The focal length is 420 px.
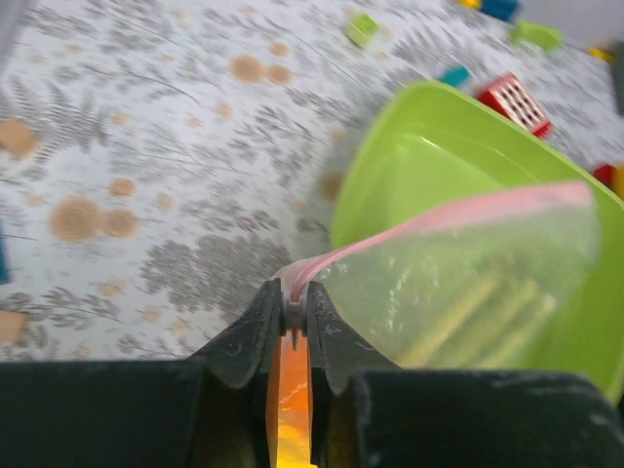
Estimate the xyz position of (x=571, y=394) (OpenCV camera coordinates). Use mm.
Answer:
(20, 13, 33)

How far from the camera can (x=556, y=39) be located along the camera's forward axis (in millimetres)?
666

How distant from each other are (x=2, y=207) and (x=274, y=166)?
0.275m

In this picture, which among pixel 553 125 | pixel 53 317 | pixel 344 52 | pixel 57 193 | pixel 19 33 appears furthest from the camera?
pixel 553 125

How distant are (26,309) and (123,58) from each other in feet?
0.954

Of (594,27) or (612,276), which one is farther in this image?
(594,27)

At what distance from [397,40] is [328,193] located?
270 millimetres

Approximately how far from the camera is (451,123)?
52.0 cm

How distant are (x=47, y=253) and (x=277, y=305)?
364mm

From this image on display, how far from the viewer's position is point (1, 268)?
364 millimetres

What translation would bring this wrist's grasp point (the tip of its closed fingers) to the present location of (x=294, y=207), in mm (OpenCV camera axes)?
(-13, -51, 327)

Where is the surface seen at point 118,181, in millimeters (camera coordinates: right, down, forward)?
(-201, -54, 428)

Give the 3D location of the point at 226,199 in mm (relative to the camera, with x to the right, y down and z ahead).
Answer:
(-93, -38, 456)

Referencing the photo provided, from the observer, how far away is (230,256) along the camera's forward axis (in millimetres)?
439

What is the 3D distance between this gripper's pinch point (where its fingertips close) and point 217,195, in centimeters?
32.6

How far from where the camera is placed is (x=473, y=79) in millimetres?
617

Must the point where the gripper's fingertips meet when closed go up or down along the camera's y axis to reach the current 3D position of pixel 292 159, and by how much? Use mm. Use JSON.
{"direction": "up", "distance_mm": 108}

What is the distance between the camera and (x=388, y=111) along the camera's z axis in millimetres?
447

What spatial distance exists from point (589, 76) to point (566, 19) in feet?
0.325

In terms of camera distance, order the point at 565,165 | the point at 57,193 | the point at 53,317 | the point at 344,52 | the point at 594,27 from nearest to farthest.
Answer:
the point at 53,317, the point at 57,193, the point at 565,165, the point at 344,52, the point at 594,27

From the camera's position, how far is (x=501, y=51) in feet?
2.144

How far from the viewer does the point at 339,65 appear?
0.555 metres

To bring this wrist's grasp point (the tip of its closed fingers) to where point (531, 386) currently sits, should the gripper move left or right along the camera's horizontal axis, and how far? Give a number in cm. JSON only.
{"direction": "right", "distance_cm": 2.4}

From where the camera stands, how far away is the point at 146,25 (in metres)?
0.491

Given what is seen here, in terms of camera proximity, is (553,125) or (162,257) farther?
(553,125)

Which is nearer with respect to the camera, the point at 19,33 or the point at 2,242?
the point at 2,242

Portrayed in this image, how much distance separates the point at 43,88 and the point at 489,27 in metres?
0.631
